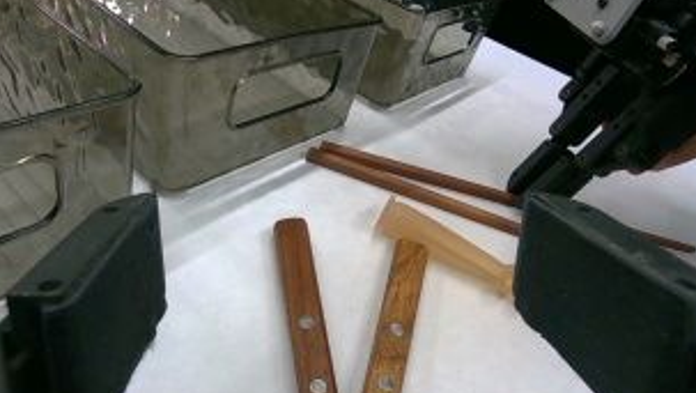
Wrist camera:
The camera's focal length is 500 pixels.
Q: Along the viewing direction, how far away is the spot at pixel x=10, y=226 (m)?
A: The depth is 0.162 m.
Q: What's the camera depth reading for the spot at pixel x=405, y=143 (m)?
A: I'd say 0.349 m.
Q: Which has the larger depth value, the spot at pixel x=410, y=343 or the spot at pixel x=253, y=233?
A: That's the spot at pixel x=253, y=233.
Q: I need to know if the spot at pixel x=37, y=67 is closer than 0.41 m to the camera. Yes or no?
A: yes
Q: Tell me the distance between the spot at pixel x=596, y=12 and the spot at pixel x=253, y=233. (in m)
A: That's roughly 0.194 m.
